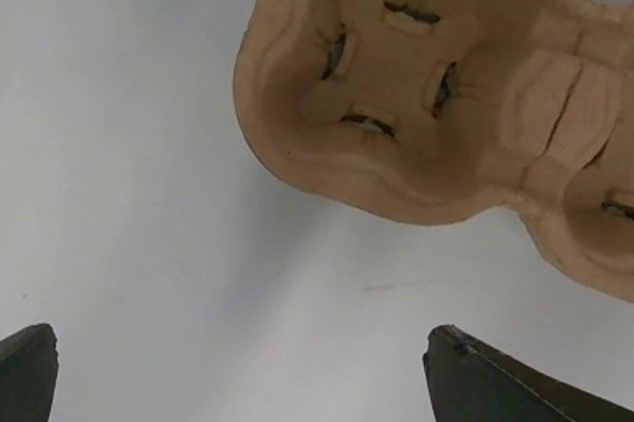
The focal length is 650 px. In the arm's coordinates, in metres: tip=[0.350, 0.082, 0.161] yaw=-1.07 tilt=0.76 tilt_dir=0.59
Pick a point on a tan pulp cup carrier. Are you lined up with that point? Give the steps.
Tan pulp cup carrier: pixel (436, 76)
Where the gripper would land if lowered vertically: (269, 260)
Error right in the image: about 0.066 m
Error up in the image: about 0.075 m
Image right, in the arm's axes = (cos(yaw), sin(yaw)) = (cos(-1.07), sin(-1.07)) = (0.480, -0.877)
Image up, in the arm's axes = (-sin(yaw), cos(yaw)) = (0.877, 0.480)
Move = error right * image right + error up * image up = 0.066 * (0.480, -0.877) + 0.075 * (0.877, 0.480) = (0.097, -0.022) m
Goal = tip + move = (0.350, 0.082) + (0.097, -0.022) = (0.447, 0.060) m
Length of the move = sqrt(0.097^2 + (-0.022)^2) = 0.099 m
Lined up (within 0.02 m)? 0.099 >= 0.02, so no
